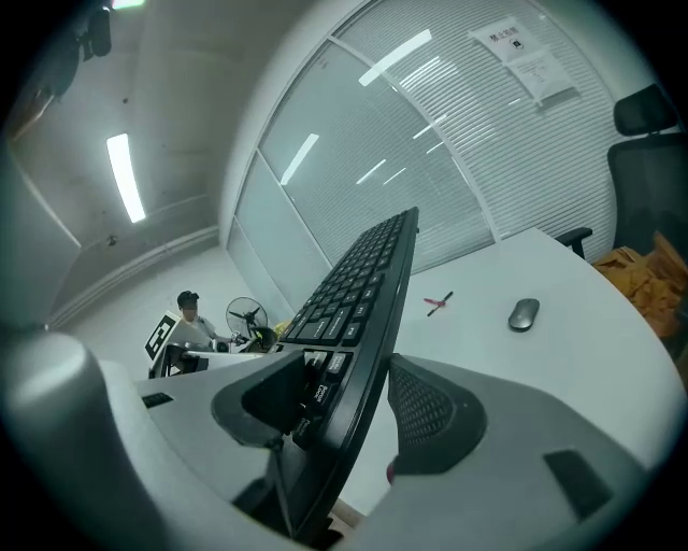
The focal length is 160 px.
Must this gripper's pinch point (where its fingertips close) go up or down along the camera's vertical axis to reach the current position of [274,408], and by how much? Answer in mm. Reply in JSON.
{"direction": "down", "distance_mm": 19}

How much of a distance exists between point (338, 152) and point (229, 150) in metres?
1.49

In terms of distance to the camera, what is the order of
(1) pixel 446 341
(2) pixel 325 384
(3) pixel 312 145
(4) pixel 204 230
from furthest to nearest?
(4) pixel 204 230
(3) pixel 312 145
(1) pixel 446 341
(2) pixel 325 384

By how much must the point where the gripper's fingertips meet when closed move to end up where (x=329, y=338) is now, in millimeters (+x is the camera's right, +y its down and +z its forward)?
(-5, -6, 7)

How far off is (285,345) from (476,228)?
914 millimetres

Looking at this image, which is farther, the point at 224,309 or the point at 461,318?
the point at 224,309

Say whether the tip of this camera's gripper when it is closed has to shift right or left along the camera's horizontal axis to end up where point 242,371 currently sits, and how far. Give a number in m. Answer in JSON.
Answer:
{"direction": "left", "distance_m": 0.046}

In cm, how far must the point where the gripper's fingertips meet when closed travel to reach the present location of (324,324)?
2.5

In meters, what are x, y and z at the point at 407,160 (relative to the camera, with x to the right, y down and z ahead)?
(0.312, -0.569, 0.693)

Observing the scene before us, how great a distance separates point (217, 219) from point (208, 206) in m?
0.37

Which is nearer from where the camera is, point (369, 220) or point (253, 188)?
point (369, 220)

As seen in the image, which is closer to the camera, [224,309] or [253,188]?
[253,188]

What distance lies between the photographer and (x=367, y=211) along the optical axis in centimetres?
94.9

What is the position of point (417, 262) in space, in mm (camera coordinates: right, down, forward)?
(422, -70, 911)

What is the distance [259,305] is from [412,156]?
265.5 cm

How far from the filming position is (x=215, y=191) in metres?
1.84

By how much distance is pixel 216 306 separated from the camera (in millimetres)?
2294

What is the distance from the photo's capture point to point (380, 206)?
0.89 m

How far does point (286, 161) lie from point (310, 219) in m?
0.50

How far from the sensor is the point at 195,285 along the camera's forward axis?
2.17m

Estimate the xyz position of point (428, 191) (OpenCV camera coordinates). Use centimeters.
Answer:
(41.2, -41.4, 71.0)

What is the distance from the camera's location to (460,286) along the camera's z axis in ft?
1.74

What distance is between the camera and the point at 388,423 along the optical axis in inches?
10.00

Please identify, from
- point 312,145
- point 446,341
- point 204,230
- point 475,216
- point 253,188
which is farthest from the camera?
point 204,230

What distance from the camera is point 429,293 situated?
643 mm

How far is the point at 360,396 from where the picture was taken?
83mm

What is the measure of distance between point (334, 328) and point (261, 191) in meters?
1.71
